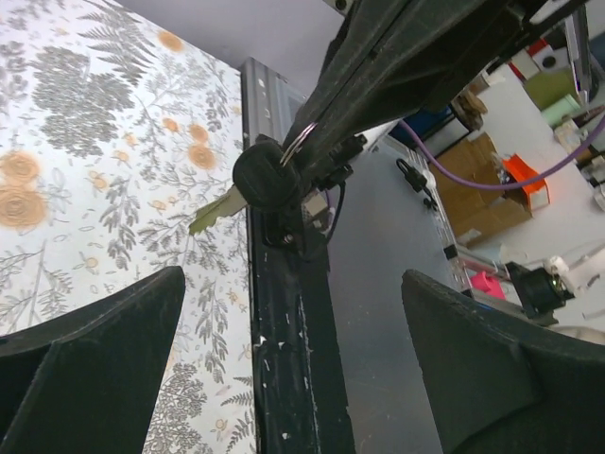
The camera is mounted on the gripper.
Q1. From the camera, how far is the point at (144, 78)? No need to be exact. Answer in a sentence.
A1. Relative to the camera, the point at (144, 78) sits at a depth of 49 cm.

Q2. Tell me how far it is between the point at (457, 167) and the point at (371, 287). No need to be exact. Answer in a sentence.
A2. Going straight from the point at (457, 167) to the point at (371, 287) covers 194 cm.

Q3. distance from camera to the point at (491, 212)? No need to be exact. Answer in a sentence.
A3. Relative to the camera, the point at (491, 212) sits at a depth of 199 cm.

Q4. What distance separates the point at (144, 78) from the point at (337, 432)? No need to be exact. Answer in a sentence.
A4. From the point at (144, 78) to the point at (337, 432) it is 50 cm.

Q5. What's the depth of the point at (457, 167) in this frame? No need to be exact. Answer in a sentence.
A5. The distance from the camera to the point at (457, 167) is 225 cm.

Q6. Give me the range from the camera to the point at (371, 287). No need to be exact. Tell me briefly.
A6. The point at (371, 287) is at a depth of 58 cm.

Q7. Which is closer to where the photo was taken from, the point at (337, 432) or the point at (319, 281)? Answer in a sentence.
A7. Between the point at (337, 432) and the point at (319, 281), the one closer to the camera is the point at (337, 432).

